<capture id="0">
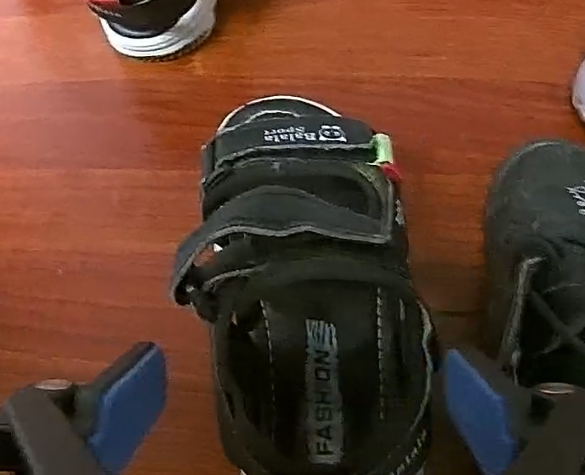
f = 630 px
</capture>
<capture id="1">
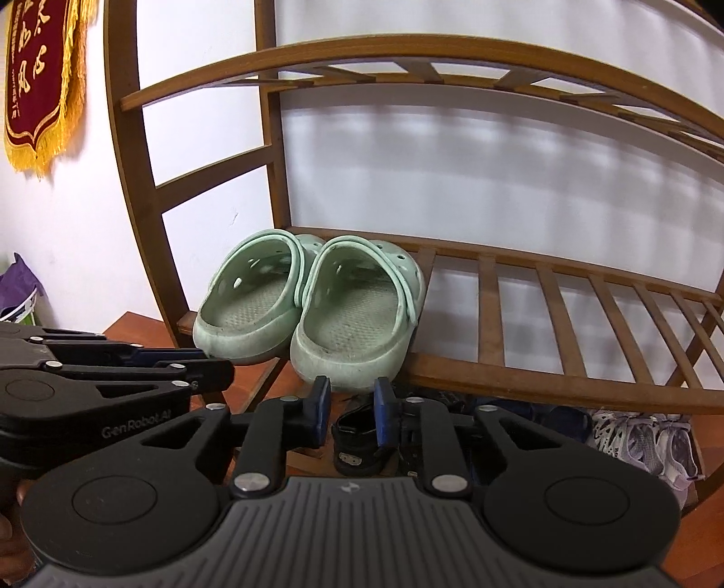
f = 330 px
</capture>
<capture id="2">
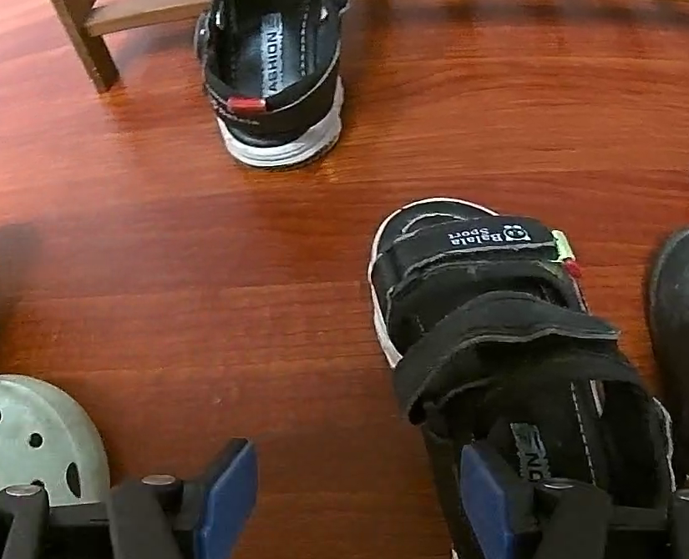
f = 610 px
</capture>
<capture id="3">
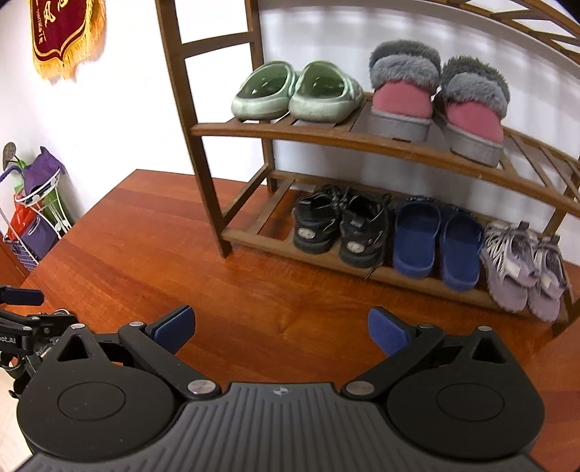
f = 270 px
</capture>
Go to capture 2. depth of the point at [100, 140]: 382 millimeters
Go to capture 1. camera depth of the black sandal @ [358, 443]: 326 millimeters
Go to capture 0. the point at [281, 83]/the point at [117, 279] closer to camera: the point at [117, 279]
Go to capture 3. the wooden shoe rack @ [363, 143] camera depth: 253 millimeters
